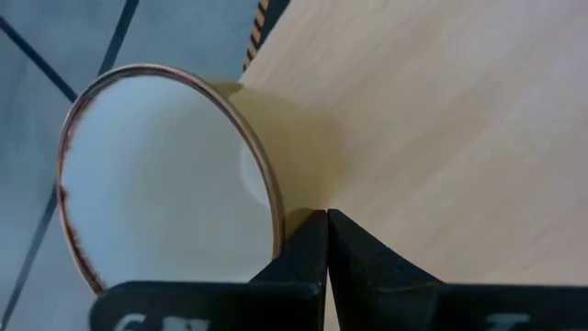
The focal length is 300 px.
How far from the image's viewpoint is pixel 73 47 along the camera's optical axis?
1.678 meters

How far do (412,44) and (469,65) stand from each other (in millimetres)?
33

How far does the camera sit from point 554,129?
155 mm

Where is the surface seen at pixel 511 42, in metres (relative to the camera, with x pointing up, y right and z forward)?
(0.065, 0.111, 0.153)

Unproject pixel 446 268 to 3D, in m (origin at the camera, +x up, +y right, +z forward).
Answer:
(-0.062, 0.094, 0.186)

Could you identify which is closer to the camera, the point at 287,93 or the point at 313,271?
the point at 313,271

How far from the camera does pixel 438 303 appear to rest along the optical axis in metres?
0.036

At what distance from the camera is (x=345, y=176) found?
198mm

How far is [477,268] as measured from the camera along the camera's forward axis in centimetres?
18.0

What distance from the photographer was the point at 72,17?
1.650 m

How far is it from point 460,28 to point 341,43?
0.213 ft

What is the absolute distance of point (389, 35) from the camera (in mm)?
171

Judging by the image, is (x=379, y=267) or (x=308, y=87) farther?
(x=308, y=87)

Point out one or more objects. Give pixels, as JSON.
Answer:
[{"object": "cream-yellow mug", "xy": [175, 185]}]

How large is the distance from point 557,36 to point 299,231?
0.537 feet

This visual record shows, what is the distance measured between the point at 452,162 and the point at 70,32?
217.3 centimetres

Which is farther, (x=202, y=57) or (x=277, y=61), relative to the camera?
(x=202, y=57)

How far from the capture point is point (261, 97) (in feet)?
0.654
